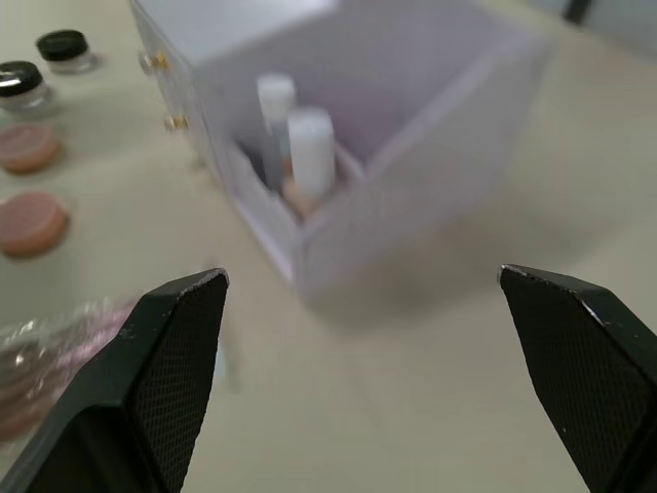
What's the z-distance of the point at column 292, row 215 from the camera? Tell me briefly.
Depth: 0.243 meters.
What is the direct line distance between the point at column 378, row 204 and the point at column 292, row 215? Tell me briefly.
approx 0.053 meters
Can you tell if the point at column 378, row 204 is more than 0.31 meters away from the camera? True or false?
False.
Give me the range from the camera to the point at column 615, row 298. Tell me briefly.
Looks like 0.071 meters.
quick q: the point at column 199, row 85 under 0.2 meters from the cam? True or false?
False.
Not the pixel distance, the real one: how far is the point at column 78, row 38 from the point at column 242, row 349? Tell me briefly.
That's roughly 0.441 meters.
